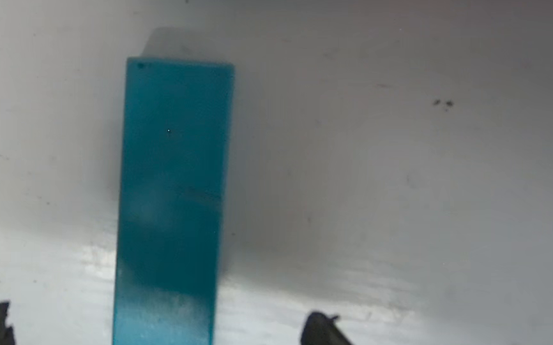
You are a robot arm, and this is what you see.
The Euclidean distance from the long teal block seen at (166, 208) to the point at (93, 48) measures five centimetres.
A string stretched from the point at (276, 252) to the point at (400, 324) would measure four centimetres.
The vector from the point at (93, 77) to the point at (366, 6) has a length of eight centimetres.
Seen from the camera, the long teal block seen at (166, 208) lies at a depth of twelve centimetres.
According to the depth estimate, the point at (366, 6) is twelve centimetres from the camera.
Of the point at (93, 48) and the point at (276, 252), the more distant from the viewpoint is the point at (276, 252).
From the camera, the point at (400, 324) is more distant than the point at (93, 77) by three centimetres.
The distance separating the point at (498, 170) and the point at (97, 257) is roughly eleven centimetres.
